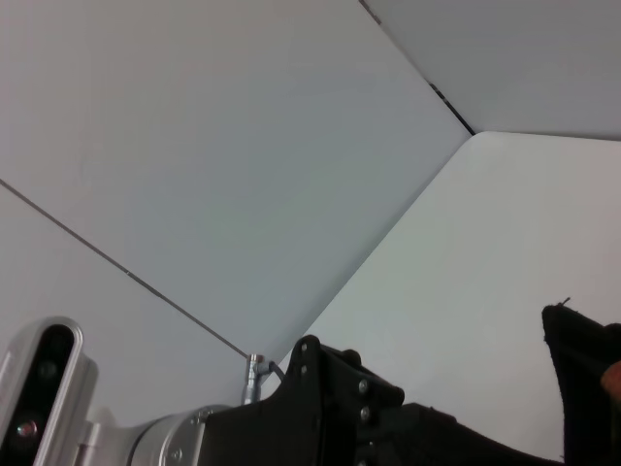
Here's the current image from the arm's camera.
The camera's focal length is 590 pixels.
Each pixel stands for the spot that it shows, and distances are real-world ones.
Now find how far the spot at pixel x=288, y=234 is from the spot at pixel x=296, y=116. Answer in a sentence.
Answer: I get 14.1 centimeters.
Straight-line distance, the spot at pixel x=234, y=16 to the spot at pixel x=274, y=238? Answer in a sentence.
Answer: It comes to 24.9 centimeters.
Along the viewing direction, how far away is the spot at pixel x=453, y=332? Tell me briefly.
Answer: 55.1 centimeters or so.
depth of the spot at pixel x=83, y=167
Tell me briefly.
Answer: Depth: 59.2 centimeters.
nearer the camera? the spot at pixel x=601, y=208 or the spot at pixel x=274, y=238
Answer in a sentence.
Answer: The spot at pixel x=601, y=208 is in front.
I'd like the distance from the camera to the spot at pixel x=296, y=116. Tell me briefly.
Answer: Around 67.2 centimeters.
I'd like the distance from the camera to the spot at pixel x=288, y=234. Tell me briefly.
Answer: About 70.9 centimeters.
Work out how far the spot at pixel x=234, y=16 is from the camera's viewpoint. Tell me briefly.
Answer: 61.4 centimeters.
